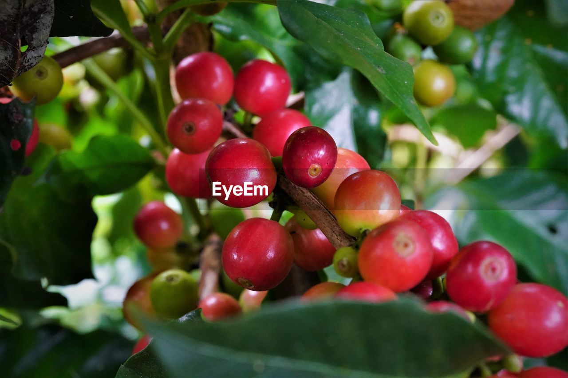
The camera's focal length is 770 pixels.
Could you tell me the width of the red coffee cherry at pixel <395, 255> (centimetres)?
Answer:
1.6 centimetres
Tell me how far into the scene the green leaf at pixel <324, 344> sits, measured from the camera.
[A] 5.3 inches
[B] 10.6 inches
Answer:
[A] 5.3 inches
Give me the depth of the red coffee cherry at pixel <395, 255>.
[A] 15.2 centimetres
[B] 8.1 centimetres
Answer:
[A] 15.2 centimetres
